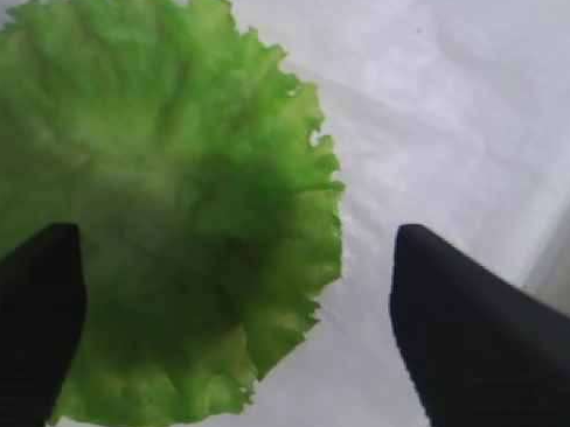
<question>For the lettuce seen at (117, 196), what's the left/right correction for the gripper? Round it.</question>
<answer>0.03 m to the left or so.</answer>
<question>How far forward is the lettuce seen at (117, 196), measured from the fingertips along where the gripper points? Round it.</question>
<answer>The lettuce seen at (117, 196): 0.03 m.</answer>
